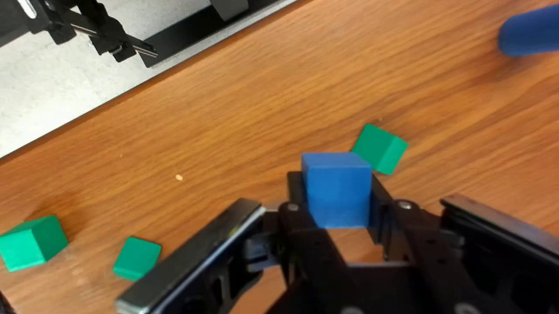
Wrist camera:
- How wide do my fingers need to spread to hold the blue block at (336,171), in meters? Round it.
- 0.03 meters
